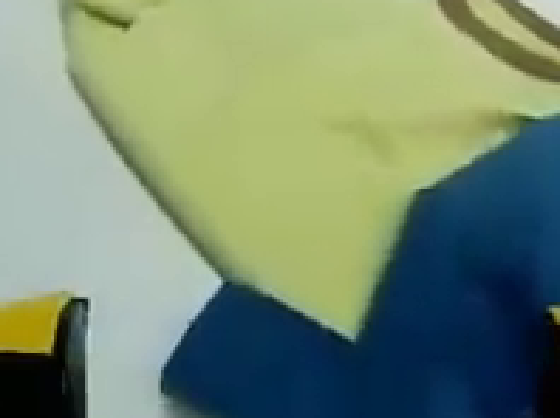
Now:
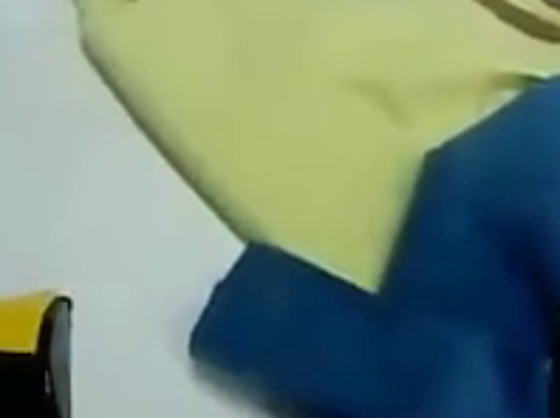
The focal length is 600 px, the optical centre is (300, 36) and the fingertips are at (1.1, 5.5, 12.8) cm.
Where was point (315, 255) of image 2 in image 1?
[293, 297]
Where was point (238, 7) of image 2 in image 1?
[230, 40]
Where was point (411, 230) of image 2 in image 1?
[395, 273]
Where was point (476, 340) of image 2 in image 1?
[456, 387]
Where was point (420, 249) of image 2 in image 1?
[403, 293]
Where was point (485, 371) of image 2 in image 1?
out of view
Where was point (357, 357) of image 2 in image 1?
[332, 401]
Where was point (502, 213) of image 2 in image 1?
[490, 255]
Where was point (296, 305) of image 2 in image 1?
[272, 346]
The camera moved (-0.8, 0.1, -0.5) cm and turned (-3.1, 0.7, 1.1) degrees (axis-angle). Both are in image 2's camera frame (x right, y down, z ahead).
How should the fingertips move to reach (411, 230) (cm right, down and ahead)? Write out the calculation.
In image 1: (395, 273)
Lens distortion: large, but it mostly cancels out here
With the camera's turn undone = (395, 273) rotated by (3.1, -0.7, -1.1) degrees = (390, 234)
Disparity in x = 390 - 411 = -21 px
Pixels from centre = 390 - 300 = 90 px
Depth = (focal length * move right - pixels from centre * move ahead) / disparity = (600 * (-0.8) - 90 * (-0.5)) / (-21) = (-480 - (-45)) / (-21) = -435 / (-21) = 20.7 cm
Right of the camera ≈ 4.0 cm
Down from the camera ≈ 7.1 cm
From the fingertips = (right, down, depth) - fingertips = (4.0, 7.1, 20.7) - (1.1, 5.5, 12.8) = (2.9, 1.6, 7.9) cm
Between the fingers? no
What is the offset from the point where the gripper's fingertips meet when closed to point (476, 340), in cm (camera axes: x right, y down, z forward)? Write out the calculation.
In image 1: (456, 387)
Lens distortion: large, but it mostly cancels out here
With the camera's turn undone = (456, 387) rotated by (3.1, -0.7, -1.1) degrees = (450, 341)
Disparity in x = 450 - 476 = -26 px
Pixels from centre = 450 - 300 = 150 px
Depth = (focal length * move right - pixels from centre * move ahead) / disparity = (600 * (-0.8) - 150 * (-0.5)) / (-26) = (-480 - (-75)) / (-26) = -405 / (-26) = 15.6 cm
Right of the camera ≈ 5.2 cm
Down from the camera ≈ 9.0 cm
From the fingertips = (right, down, depth) - fingertips = (5.2, 9.0, 15.6) - (1.1, 5.5, 12.8) = (4.1, 3.5, 2.8) cm
Between the fingers? no
